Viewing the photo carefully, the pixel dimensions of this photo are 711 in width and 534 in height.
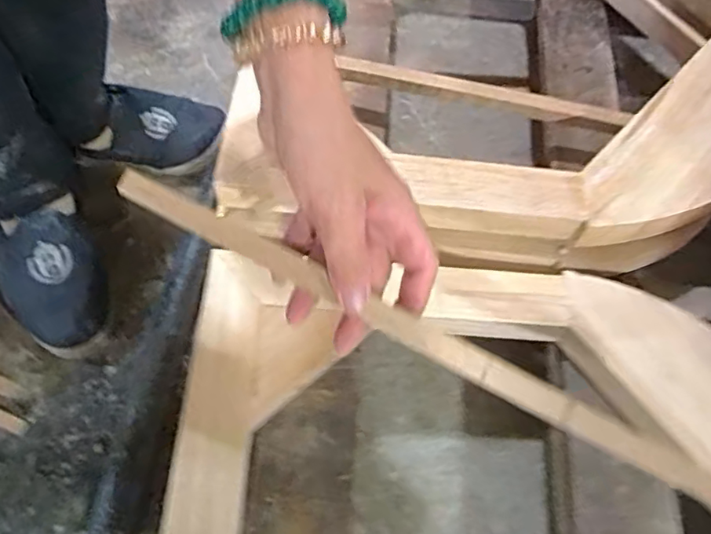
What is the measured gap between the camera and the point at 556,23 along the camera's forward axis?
0.626 meters

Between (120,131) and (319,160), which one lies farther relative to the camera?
(120,131)

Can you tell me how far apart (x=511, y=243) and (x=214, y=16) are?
1.716 ft

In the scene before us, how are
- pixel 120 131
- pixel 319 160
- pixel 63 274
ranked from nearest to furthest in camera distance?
pixel 319 160, pixel 63 274, pixel 120 131

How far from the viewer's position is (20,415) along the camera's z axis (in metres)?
0.519

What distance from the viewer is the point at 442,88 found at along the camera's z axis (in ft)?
1.706

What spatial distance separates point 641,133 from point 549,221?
4.12 inches

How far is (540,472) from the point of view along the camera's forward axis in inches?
20.32

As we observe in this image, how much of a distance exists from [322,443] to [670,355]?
26.4 cm

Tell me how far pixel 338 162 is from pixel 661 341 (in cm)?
30.2

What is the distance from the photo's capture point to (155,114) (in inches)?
24.50

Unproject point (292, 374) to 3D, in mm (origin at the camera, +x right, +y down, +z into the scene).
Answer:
(-43, 74, 402)

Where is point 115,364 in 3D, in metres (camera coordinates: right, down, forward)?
(-0.223, 0.091, 0.544)

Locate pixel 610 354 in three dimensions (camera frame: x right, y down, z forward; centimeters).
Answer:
(18.8, 6.4, 42.7)

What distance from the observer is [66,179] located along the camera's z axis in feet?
1.882

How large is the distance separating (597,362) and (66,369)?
458 mm

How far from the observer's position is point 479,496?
0.510 metres

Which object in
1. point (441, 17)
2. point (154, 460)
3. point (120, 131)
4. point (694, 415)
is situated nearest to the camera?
point (694, 415)

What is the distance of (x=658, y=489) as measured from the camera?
40.8cm

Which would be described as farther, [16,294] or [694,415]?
[16,294]

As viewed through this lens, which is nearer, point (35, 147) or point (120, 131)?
point (35, 147)

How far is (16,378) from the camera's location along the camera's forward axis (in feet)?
1.751

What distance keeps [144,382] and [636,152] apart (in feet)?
1.469
